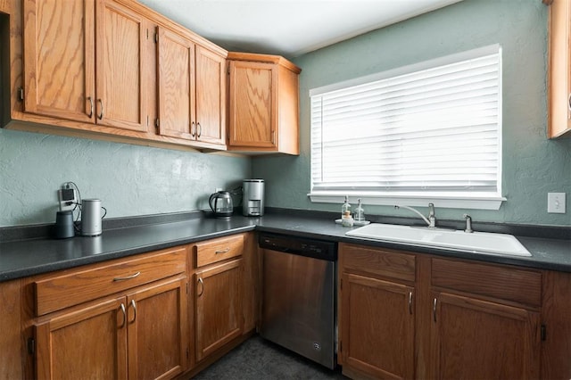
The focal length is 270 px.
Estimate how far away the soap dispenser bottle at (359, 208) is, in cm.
218.2
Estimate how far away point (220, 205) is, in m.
2.465
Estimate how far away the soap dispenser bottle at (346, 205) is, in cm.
220.3
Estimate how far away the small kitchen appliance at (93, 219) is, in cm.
162.5
